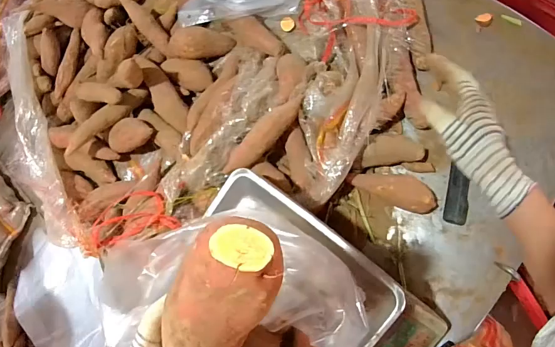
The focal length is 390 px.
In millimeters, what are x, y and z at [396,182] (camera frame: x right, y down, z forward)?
(152, 7, 474)

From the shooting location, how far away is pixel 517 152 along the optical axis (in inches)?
18.06

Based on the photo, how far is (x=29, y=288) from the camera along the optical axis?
2.240 feet

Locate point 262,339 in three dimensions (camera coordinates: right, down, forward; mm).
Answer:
(-12, 173, 377)

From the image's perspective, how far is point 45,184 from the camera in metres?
0.615

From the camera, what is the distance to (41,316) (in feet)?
2.202

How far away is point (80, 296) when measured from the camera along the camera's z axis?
0.661m

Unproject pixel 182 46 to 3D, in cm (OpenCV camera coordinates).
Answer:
(-14.7, -21.2, 59.9)

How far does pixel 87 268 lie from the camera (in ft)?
2.226

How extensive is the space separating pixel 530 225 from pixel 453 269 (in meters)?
0.174

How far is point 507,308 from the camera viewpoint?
1.038 m

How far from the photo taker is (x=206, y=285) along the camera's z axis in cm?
18.4

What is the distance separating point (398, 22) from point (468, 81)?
7.57 inches

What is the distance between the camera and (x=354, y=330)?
0.967ft
